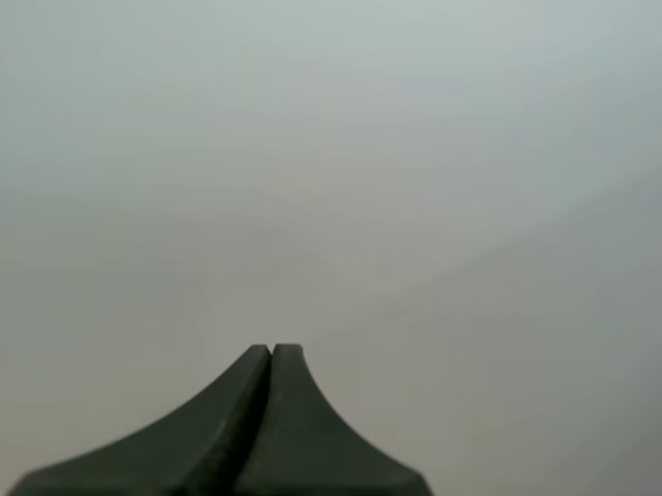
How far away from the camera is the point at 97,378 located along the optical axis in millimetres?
461

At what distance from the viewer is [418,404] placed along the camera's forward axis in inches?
17.62

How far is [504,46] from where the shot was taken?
1.134 ft

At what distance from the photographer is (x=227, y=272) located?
40.9 cm

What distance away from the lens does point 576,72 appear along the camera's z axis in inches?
13.64

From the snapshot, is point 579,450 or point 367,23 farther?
point 579,450

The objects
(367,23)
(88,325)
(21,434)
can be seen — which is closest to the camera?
(367,23)

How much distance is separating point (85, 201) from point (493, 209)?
35.7 cm

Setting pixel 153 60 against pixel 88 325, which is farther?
pixel 88 325

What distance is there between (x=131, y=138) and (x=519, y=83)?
1.054 ft

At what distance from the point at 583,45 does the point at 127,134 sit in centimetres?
37.2

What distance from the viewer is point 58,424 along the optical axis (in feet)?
1.602

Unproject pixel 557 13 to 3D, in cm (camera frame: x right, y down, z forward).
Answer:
(17.0, -17.7, 33.5)

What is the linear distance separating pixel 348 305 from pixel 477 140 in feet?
0.594

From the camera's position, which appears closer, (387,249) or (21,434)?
(387,249)

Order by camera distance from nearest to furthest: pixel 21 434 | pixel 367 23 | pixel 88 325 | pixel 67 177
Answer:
pixel 367 23 < pixel 67 177 < pixel 88 325 < pixel 21 434

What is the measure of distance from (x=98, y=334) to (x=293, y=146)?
270 millimetres

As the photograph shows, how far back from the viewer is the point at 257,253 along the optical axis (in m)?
0.401

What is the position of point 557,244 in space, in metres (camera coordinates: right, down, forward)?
(0.195, -0.003, 0.388)

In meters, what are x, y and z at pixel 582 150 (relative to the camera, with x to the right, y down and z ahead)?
(0.204, -0.079, 0.364)

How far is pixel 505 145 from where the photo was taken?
1.203 feet

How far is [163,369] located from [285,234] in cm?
19.4

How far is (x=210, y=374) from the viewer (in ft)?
1.471
